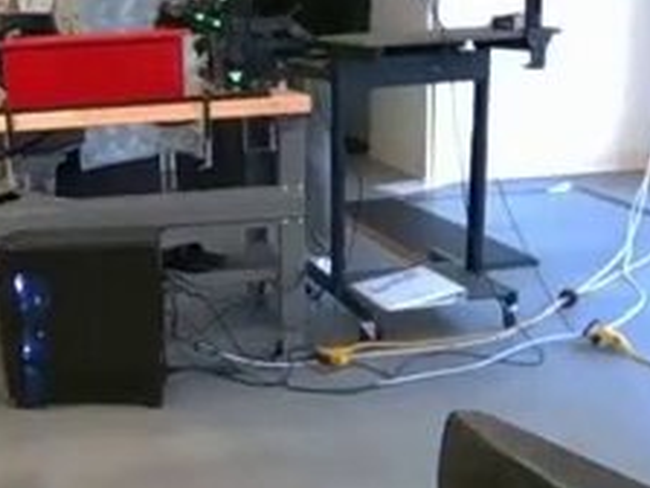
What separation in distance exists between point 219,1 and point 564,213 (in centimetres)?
243.8

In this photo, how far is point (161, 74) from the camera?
2670mm

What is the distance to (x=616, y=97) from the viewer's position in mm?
5462

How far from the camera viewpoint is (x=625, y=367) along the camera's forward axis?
10.003ft

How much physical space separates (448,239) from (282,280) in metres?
1.193

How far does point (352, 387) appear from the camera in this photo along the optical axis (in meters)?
2.828

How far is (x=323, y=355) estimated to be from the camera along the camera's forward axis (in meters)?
2.981

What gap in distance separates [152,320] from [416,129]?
10.447 feet

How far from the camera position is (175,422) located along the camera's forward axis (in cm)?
255.4

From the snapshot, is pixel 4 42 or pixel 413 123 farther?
pixel 413 123

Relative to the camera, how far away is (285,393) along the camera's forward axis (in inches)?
108.74

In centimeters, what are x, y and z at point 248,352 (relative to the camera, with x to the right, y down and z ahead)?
(-24.6, 34.0, 294.4)

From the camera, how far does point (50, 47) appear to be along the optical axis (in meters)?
2.576

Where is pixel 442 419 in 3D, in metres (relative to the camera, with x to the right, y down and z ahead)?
(0.300, 0.474, 2.630)

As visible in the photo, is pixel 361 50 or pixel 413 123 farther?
pixel 413 123

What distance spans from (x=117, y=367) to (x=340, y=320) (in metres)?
0.890

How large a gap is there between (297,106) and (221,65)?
0.368 metres

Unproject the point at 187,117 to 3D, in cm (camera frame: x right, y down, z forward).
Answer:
(-39.6, -35.8, 266.9)

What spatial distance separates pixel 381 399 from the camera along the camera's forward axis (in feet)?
9.000

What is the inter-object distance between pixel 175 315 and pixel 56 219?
0.593m
